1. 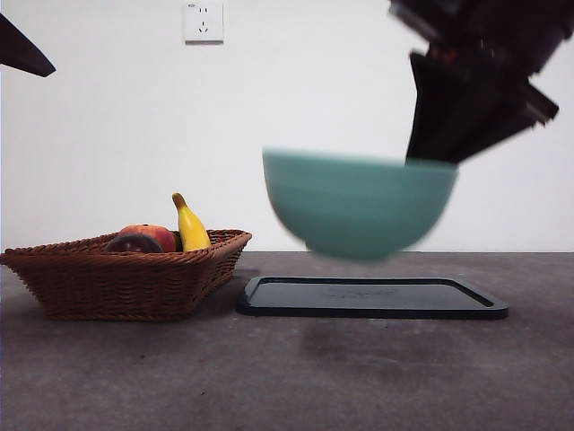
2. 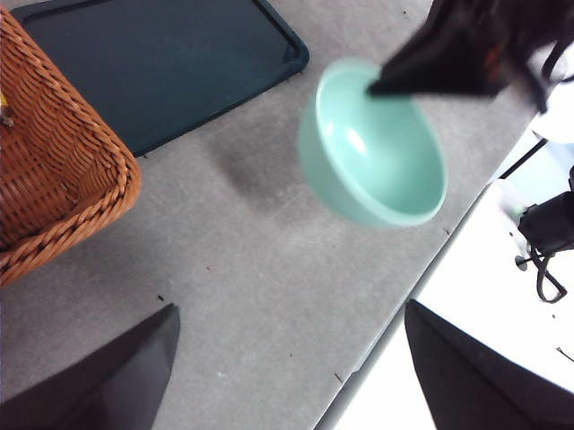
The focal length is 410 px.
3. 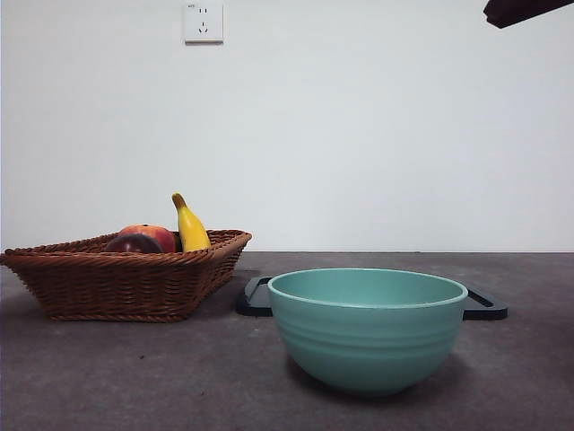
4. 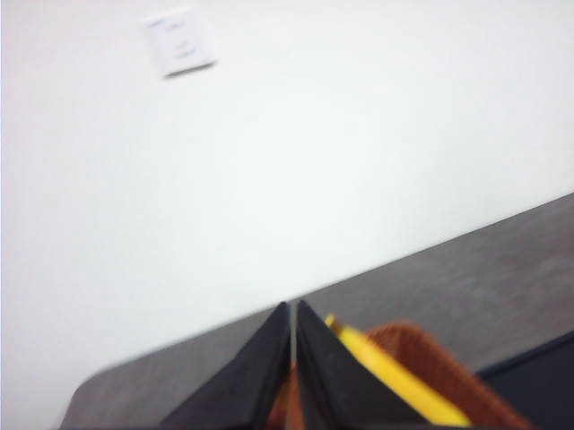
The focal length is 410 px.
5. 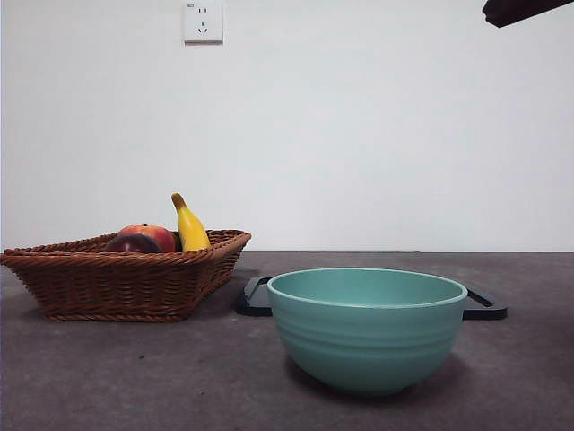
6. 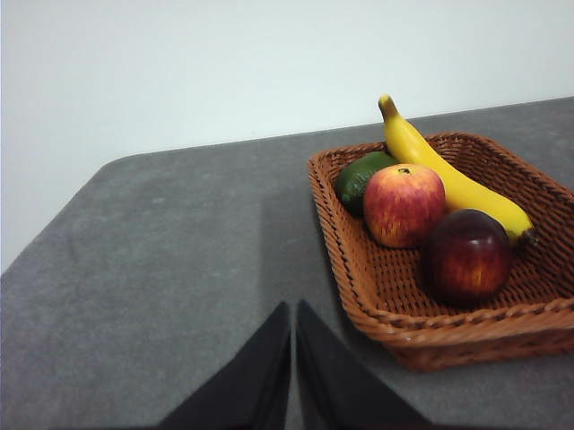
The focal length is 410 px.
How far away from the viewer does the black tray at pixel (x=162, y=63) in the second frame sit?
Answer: 39.0 cm
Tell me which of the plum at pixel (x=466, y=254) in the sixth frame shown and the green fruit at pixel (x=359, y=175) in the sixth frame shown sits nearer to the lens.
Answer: the plum
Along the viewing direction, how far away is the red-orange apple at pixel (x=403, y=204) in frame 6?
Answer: 32.9 cm
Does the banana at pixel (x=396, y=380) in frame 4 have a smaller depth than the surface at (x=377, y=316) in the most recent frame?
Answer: no
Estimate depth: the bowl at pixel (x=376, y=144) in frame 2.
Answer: 35.3 cm
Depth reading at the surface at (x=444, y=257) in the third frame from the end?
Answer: 81.4 cm
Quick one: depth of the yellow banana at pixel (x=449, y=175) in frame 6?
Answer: 38.2 cm
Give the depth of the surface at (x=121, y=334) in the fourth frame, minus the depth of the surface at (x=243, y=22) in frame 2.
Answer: 27.8 cm
